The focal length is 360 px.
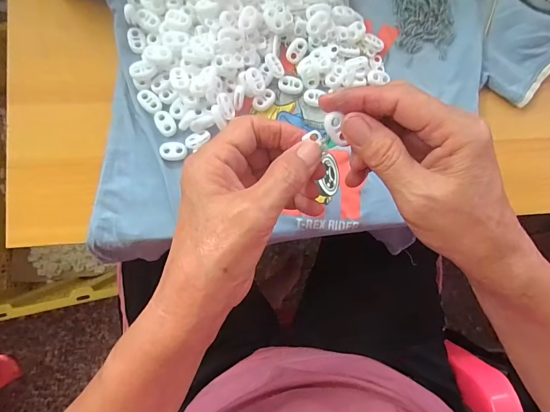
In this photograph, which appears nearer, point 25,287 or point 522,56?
point 522,56

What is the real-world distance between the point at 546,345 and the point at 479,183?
13.0 cm

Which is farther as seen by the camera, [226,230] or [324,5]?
[324,5]

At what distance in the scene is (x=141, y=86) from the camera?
306 mm

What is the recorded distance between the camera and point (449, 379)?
0.42m

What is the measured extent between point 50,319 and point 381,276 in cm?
72.7

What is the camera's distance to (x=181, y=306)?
7.51 inches

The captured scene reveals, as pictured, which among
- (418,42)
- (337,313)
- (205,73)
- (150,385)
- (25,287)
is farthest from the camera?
(25,287)

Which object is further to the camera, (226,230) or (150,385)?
(150,385)

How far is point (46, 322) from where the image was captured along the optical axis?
783 millimetres

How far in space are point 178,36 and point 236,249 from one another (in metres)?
0.21

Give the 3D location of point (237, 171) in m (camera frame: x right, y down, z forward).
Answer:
(-0.023, -0.021, 0.218)

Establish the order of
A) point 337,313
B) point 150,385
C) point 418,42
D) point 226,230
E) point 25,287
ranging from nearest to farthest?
1. point 226,230
2. point 150,385
3. point 418,42
4. point 337,313
5. point 25,287

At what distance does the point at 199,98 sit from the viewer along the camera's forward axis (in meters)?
0.31

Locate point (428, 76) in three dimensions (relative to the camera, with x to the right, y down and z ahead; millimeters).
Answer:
(147, -124, 337)

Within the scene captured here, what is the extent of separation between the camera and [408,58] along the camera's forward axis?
337 millimetres

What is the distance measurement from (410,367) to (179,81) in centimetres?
39.1

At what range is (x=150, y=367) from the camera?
19.8 cm

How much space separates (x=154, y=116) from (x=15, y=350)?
739 millimetres

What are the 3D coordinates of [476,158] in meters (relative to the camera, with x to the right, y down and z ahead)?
(0.106, -0.025, 0.186)

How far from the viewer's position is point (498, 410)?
361 millimetres

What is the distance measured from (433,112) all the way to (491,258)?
0.09 m

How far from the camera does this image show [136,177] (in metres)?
0.30
